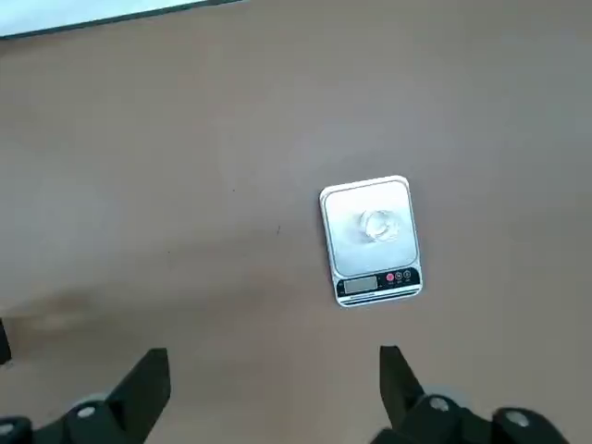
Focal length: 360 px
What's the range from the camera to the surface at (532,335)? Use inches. 24.4 inches.
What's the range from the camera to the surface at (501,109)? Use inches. 23.2 inches.
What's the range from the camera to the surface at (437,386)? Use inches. 24.7 inches.
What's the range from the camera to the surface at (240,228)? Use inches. 23.9 inches.
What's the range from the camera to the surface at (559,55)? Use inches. 23.0 inches.
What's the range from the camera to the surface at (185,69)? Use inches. 23.1 inches.
